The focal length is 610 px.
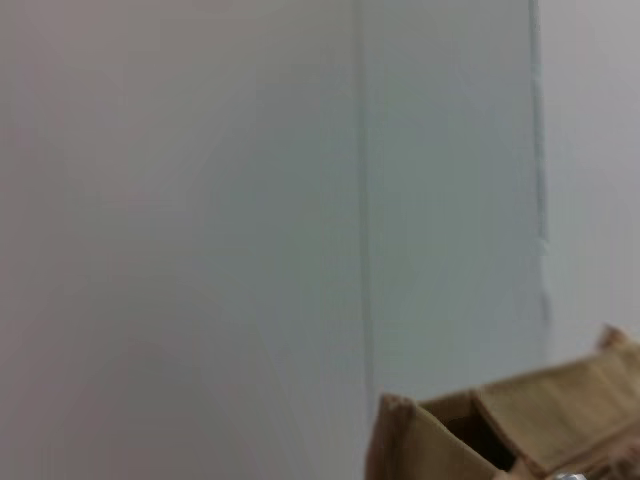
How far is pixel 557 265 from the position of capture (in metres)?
0.911

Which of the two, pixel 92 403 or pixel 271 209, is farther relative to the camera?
pixel 271 209

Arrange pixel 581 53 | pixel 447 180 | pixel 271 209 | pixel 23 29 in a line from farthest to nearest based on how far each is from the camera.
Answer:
1. pixel 581 53
2. pixel 447 180
3. pixel 271 209
4. pixel 23 29

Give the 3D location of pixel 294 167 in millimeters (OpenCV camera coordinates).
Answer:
(-17, -68, 547)

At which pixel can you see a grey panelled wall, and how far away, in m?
(249, 200), 0.514 m

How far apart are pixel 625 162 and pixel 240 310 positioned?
2.017ft

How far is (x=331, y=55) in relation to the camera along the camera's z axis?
1.917ft

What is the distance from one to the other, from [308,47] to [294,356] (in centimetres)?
28.5

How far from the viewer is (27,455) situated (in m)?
0.403

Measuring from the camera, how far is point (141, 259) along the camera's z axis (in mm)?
451

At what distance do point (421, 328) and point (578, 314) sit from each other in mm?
313

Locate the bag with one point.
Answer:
(520,421)

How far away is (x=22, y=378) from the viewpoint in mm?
398

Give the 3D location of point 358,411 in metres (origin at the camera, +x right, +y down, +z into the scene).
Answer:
(0.047, 0.175, 0.632)

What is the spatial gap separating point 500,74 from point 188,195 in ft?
1.857

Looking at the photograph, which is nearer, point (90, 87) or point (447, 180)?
point (90, 87)

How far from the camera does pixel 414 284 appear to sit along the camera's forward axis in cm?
69.7

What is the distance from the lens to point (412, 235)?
692 millimetres

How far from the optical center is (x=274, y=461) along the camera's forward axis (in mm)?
556
